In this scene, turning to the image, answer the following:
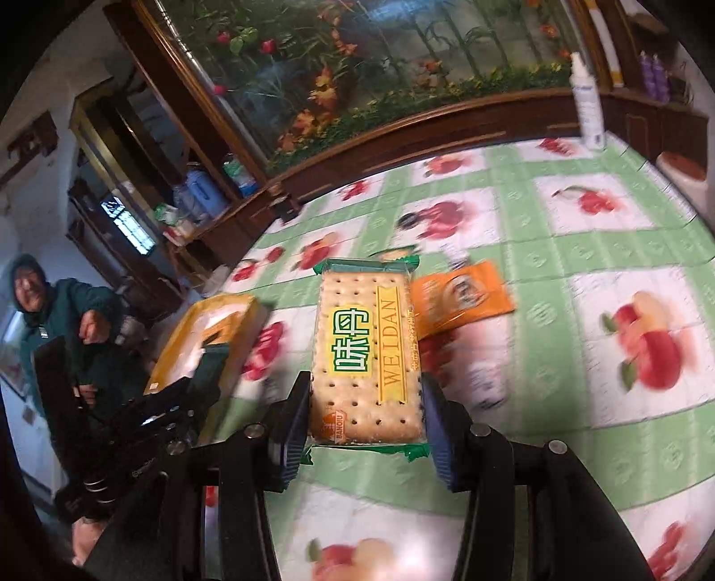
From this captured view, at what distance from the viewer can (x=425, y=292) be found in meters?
0.240

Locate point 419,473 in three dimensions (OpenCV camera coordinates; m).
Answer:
(0.037, 0.112, 0.159)

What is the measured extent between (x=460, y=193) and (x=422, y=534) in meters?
0.400

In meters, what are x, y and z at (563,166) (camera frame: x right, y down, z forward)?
(0.299, -0.212, 0.293)

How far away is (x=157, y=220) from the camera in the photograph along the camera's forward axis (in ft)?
5.198

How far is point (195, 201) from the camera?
1436mm

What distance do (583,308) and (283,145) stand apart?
1.477 metres

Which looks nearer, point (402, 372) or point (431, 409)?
point (431, 409)

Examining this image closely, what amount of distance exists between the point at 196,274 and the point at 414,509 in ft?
7.993

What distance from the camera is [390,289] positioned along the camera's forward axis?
0.141 meters

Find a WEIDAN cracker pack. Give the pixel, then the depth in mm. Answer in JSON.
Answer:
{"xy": [367, 349], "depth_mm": 118}

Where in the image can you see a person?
(49,313)

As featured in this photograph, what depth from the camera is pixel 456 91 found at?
2.710 feet

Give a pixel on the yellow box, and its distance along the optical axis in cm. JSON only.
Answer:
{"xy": [179, 344], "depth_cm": 40.4}

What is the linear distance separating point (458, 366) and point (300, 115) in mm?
1334

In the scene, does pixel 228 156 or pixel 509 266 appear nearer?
pixel 509 266

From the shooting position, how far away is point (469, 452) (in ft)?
0.224

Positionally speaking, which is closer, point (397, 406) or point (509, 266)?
point (397, 406)

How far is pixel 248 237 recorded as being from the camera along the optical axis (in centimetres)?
147.5

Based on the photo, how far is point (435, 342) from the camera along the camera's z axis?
224 mm
